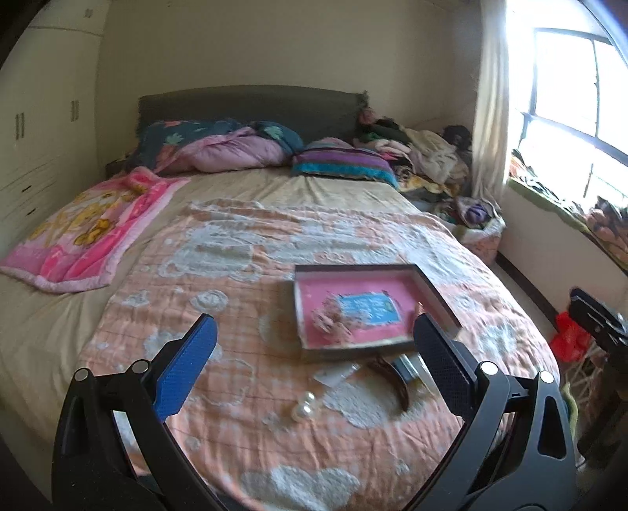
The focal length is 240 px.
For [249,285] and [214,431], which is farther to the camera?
[249,285]

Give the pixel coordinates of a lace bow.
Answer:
(330, 320)

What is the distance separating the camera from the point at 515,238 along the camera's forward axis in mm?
1398

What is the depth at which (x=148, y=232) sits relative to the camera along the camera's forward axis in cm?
64.7

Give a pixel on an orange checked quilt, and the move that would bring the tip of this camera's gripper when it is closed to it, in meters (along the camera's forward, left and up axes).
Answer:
(251, 283), offset (0.377, 0.133, -0.036)

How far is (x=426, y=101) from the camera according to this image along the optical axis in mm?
1993

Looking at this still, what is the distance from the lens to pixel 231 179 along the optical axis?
3.883ft

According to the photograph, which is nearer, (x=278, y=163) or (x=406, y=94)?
(x=278, y=163)

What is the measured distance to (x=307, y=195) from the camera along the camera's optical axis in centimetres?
103.0

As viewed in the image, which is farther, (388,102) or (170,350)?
(388,102)

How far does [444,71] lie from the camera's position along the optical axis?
1800 mm

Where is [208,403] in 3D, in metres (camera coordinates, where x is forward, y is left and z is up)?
(0.270, 0.149, -0.218)

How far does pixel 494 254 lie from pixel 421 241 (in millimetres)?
1255

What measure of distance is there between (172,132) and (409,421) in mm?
1568

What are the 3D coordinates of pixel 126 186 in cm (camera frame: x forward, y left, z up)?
(99.0, 101.3, 34.9)

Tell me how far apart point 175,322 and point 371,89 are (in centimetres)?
245.5

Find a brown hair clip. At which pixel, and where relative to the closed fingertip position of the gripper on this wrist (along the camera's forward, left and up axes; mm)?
[393,377], offset (204, -128, -169)

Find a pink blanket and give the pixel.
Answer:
(86, 232)

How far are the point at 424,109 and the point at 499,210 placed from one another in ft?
4.377

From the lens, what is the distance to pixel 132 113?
1.645m

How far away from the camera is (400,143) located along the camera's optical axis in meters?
1.742
